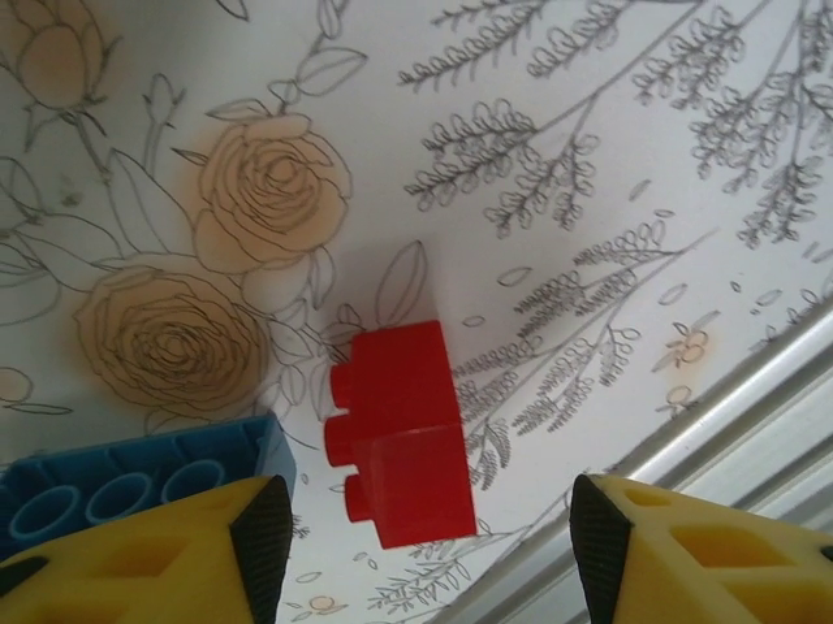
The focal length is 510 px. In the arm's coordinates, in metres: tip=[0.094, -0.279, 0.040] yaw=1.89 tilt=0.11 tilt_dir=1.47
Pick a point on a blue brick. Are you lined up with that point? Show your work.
Blue brick: at (130, 481)
Spot straight below the gripper: (430, 498)
Gap right in the image ≈ -0.062 m
Gap up in the image ≈ -0.005 m, ignoring height (the point only appears above the landing spot because of the viewpoint)
Image right, in the arm's axes = (cos(yaw), sin(yaw)) = (cos(1.89), sin(1.89)) = (-0.314, 0.949)
Image up, in the arm's axes = (-sin(yaw), cos(yaw)) = (-0.949, -0.314)
Move = gap right × image right + gap up × image up = -0.062 × (-0.314, 0.949) + (-0.005) × (-0.949, -0.314) = (0.024, -0.057) m
Target = tip + move = (0.094, -0.279) + (0.024, -0.057) = (0.118, -0.336) m
Distance to move = √(0.024² + (-0.057)²) = 0.062 m
Lined up (within 0.02 m)? 0.062 ≥ 0.02, so no
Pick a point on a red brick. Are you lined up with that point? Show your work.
Red brick: at (397, 436)
Spot straight below the gripper: (430, 498)
Gap right in the image ≈ -0.006 m
Gap up in the image ≈ 0.017 m
Image right, in the arm's axes = (cos(yaw), sin(yaw)) = (cos(1.89), sin(1.89)) = (-0.314, 0.949)
Image up, in the arm's axes = (-sin(yaw), cos(yaw)) = (-0.949, -0.314)
Move = gap right × image right + gap up × image up = -0.006 × (-0.314, 0.949) + 0.017 × (-0.949, -0.314) = (-0.014, -0.011) m
Target = tip + move = (0.094, -0.279) + (-0.014, -0.011) = (0.080, -0.290) m
Distance to move = √((-0.014)² + (-0.011)²) = 0.018 m
Lined up (within 0.02 m)? 0.018 < 0.02, so yes
